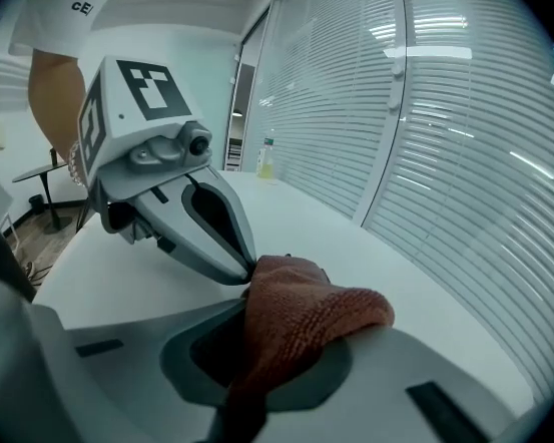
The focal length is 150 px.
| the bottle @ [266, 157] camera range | 648 millimetres |
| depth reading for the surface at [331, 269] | 218 millimetres |
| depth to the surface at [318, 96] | 495 millimetres |
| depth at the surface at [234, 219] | 136 millimetres |
